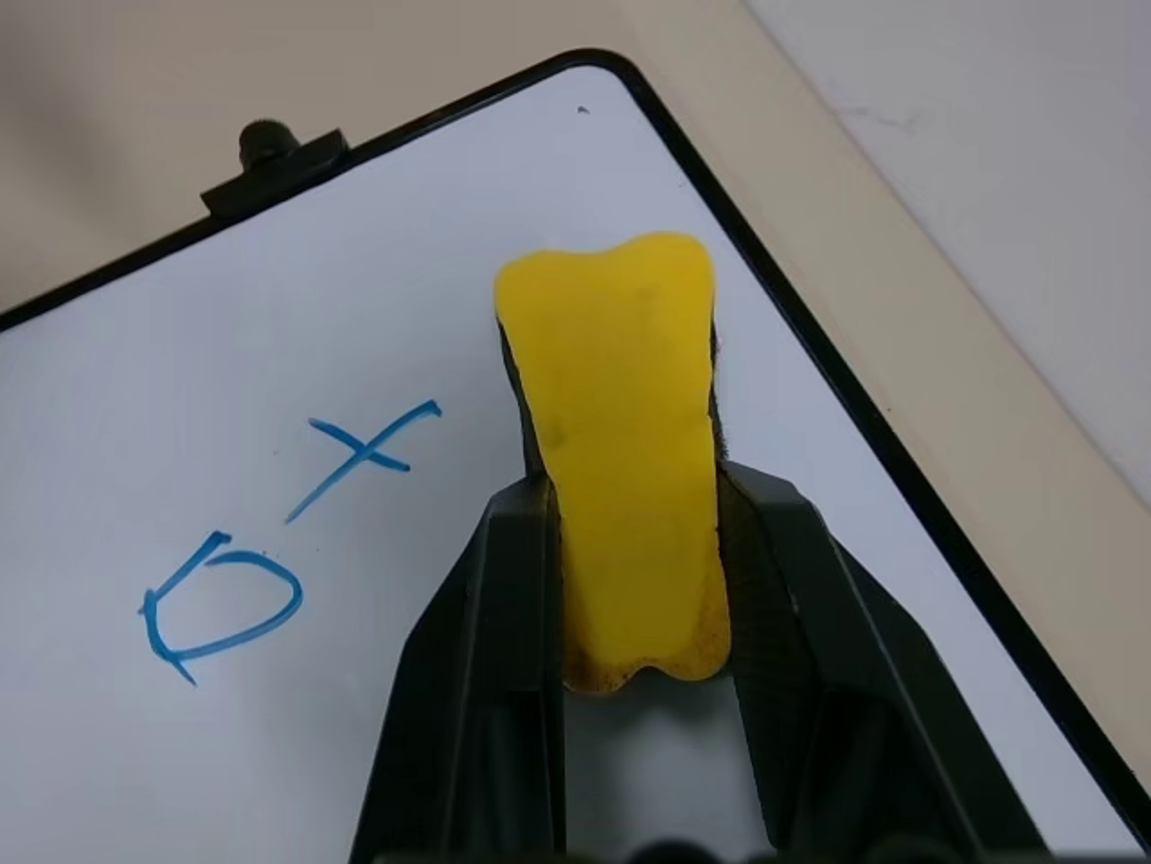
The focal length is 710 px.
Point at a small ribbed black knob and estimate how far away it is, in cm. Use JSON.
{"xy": [265, 139], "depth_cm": 16.4}
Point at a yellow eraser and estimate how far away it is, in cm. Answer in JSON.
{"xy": [605, 328], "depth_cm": 10.1}
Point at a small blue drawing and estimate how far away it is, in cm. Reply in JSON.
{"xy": [218, 539], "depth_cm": 13.7}
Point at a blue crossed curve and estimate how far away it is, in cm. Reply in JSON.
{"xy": [362, 450], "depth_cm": 13.8}
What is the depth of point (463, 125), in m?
0.158
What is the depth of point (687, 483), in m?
0.093
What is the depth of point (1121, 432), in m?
0.133
